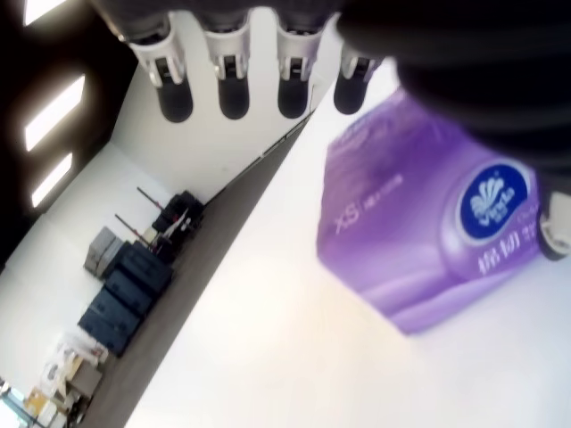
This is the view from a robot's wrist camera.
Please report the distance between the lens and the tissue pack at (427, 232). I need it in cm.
11.5 centimeters
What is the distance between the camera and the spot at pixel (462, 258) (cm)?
11.7 centimeters
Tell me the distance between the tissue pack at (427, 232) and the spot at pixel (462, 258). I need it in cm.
1.7 centimeters
